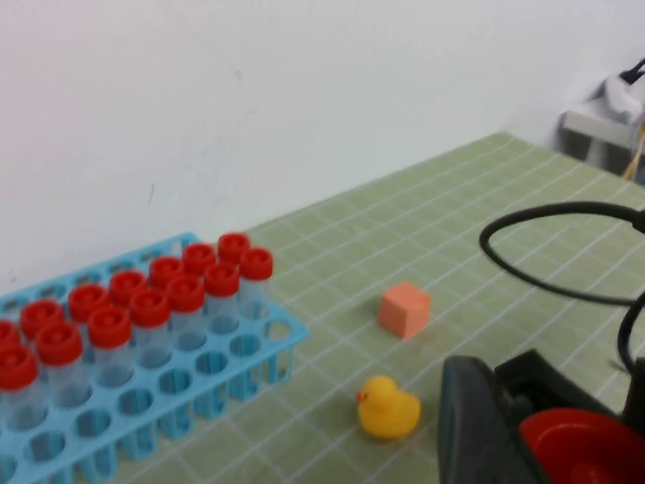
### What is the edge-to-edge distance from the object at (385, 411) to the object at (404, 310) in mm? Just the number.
103

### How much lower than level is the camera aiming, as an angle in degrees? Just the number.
31

